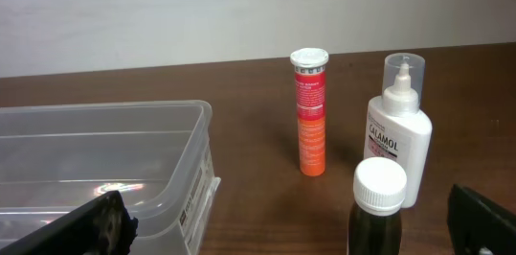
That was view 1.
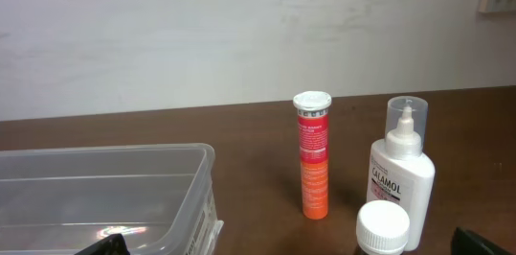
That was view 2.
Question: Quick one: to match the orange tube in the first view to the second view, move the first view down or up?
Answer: down

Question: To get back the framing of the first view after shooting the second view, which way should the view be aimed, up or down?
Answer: down

